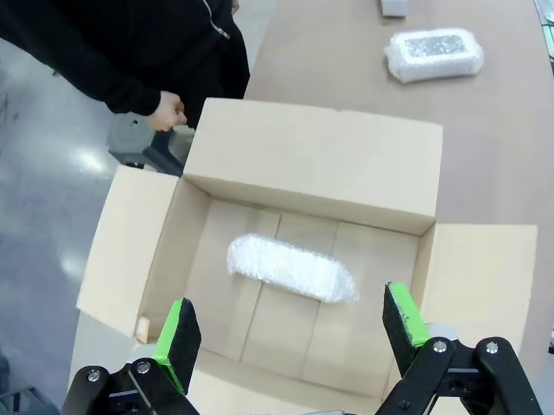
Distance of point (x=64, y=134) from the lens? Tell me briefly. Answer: Approximately 203.5 cm.
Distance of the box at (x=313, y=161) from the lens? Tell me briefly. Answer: Approximately 43.1 cm.
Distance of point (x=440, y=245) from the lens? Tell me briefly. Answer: Approximately 37.4 cm.
